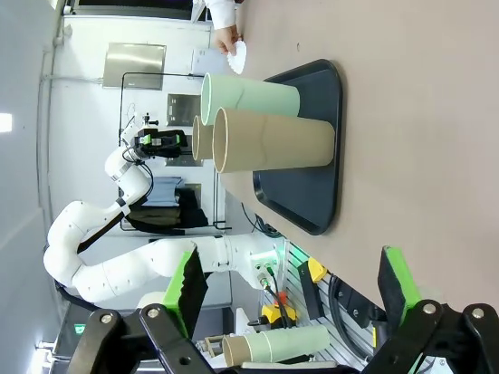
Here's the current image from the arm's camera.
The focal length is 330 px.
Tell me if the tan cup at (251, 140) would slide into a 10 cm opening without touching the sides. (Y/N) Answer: Y
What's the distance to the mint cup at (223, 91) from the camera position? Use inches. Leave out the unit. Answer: 19.2
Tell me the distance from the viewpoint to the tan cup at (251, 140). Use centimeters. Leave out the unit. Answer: 39.1
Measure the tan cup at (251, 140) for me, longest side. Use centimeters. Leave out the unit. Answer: 16.8
